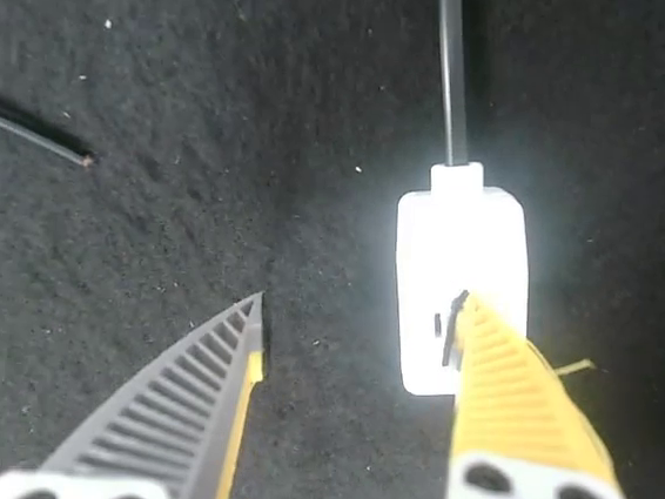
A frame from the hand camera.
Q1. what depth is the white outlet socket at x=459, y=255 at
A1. roughly 4.9 inches

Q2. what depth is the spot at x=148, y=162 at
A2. roughly 5.5 inches

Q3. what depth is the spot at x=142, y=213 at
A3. roughly 5.6 inches

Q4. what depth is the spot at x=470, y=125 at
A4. roughly 5.0 inches

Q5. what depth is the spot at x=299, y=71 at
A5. roughly 5.0 inches

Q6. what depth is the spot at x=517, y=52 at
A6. roughly 4.8 inches

